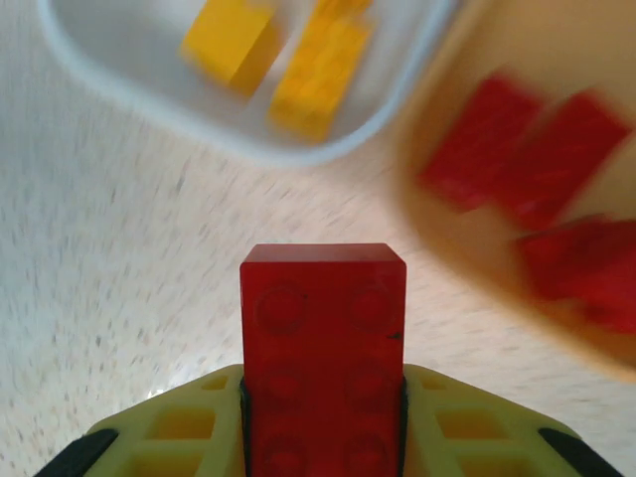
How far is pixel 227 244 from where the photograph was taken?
0.731 feet

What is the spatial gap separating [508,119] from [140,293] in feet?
0.722

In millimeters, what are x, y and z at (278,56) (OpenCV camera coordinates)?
(-23, -104, 215)

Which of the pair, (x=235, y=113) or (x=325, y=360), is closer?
(x=325, y=360)

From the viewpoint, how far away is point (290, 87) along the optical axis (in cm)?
19.7

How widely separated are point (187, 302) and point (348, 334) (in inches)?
6.73

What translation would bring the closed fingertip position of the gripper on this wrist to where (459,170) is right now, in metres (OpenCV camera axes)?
(0.068, -0.070, 0.098)

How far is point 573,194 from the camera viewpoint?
184 millimetres

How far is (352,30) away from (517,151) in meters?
0.102

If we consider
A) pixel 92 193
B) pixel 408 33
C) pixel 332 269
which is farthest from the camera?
pixel 92 193

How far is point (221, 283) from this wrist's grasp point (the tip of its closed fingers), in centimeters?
14.3

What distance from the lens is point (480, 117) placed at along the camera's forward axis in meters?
0.190

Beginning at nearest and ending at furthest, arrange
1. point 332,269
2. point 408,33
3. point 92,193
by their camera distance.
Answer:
point 332,269, point 408,33, point 92,193

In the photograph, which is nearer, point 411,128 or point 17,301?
point 411,128

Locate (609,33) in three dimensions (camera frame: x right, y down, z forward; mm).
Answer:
(152, -110, 203)

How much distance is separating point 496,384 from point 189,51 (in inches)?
9.35

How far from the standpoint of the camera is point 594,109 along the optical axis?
182 millimetres

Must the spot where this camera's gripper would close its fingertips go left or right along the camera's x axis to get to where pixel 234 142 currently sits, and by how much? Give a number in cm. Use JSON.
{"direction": "left", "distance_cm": 3.6}

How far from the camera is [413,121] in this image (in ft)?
0.681

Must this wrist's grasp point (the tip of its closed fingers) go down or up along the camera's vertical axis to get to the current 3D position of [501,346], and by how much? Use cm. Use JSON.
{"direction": "down", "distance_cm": 2.3}

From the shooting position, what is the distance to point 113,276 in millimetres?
228

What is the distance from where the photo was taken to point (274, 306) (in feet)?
0.248

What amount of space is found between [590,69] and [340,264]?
8.38 inches

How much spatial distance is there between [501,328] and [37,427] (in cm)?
27.9

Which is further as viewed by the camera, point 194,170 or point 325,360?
point 194,170

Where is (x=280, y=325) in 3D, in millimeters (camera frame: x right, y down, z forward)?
(-8, 16, 76)

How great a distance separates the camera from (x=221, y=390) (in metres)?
0.076
